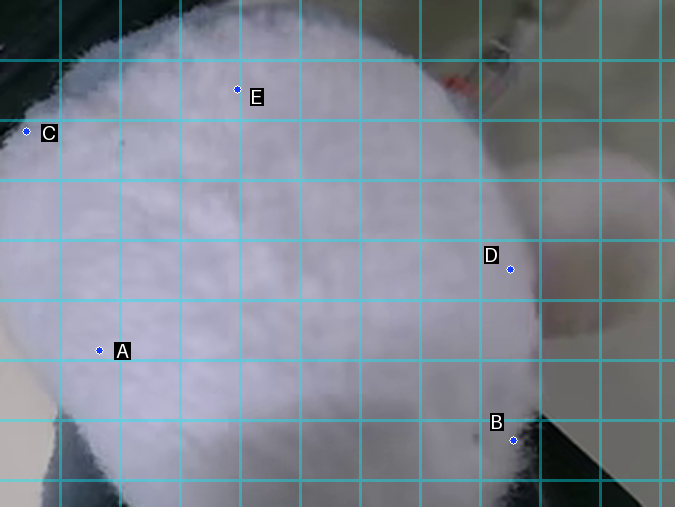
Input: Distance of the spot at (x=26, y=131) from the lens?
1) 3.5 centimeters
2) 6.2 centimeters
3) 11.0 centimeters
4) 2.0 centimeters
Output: 2) 6.2 centimeters
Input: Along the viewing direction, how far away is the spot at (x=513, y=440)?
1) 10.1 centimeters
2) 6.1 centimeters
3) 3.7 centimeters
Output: 2) 6.1 centimeters
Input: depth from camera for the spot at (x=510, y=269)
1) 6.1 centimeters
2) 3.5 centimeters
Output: 1) 6.1 centimeters
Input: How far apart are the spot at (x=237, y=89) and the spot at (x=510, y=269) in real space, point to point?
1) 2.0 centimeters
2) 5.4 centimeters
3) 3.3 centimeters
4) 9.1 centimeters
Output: 1) 2.0 centimeters
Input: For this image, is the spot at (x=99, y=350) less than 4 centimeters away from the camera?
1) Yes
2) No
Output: 2) No
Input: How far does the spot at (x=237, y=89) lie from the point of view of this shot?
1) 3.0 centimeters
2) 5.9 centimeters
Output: 2) 5.9 centimeters
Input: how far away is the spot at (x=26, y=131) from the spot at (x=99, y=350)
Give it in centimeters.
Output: 1.6 centimeters.
